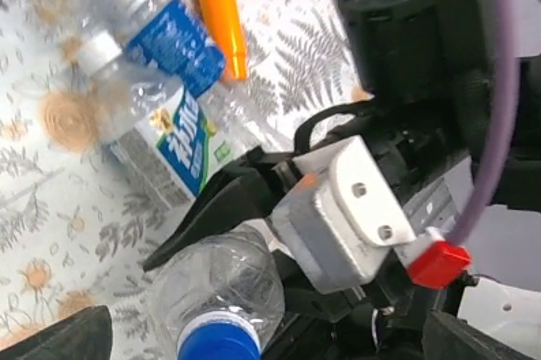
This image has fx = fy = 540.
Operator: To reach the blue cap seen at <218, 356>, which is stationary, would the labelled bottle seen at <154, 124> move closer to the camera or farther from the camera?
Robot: Closer
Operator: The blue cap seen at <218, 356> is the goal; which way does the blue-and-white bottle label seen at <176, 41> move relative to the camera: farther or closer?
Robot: Closer
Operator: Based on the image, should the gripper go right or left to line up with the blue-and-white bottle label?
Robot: Left
